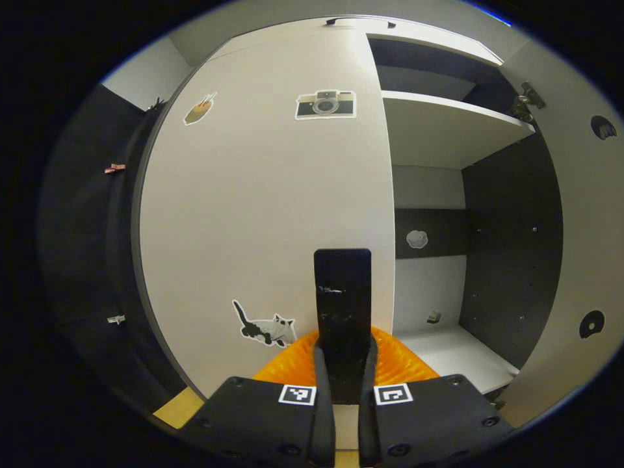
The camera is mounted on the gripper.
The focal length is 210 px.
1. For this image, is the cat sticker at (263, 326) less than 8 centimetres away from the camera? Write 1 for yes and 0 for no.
0
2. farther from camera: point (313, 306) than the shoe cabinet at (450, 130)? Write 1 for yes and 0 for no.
0
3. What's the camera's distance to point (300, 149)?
14.4 centimetres, roughly.
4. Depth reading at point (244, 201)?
Its depth is about 15.0 centimetres.
